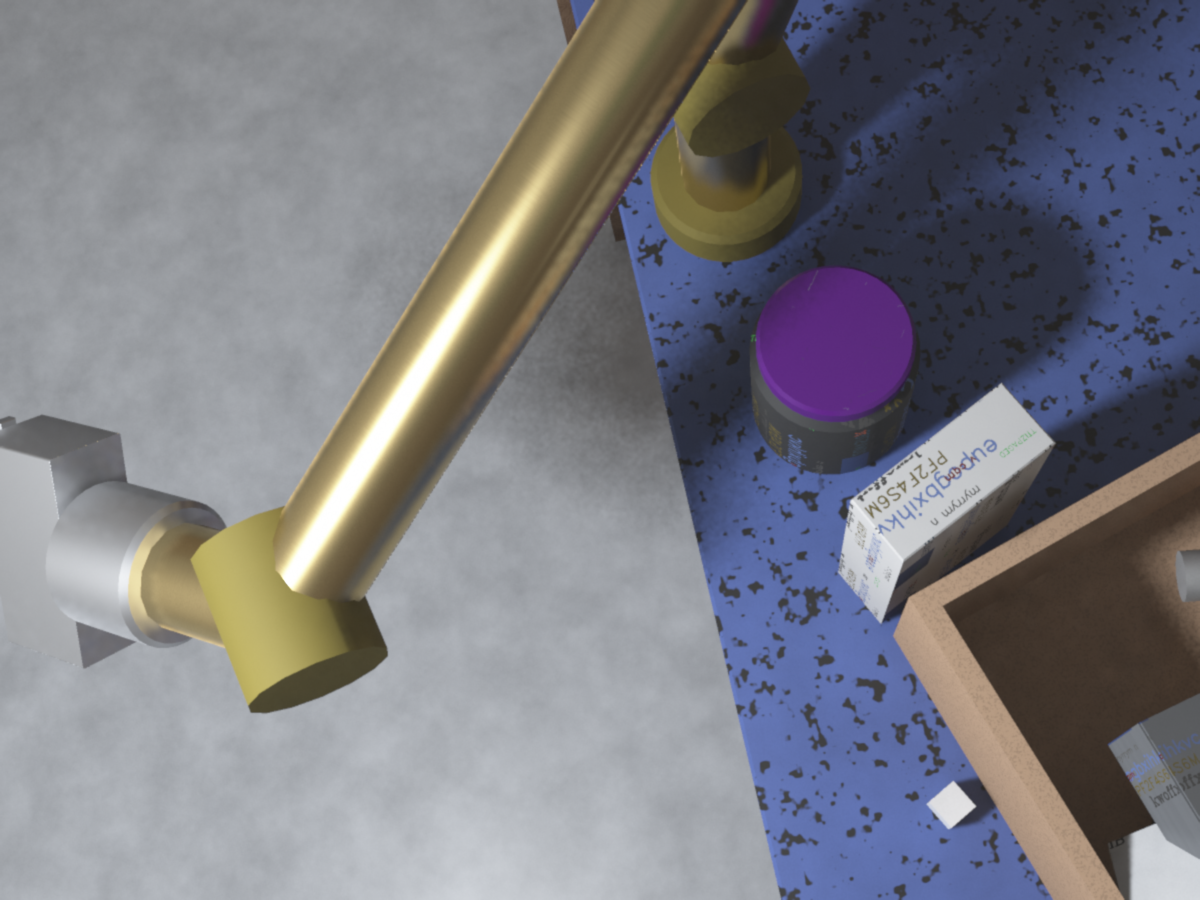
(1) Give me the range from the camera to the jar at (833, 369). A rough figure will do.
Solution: about 86 centimetres
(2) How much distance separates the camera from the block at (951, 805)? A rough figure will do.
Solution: about 89 centimetres
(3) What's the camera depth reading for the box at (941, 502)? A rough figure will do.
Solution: about 77 centimetres
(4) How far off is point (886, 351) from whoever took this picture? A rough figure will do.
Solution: about 86 centimetres
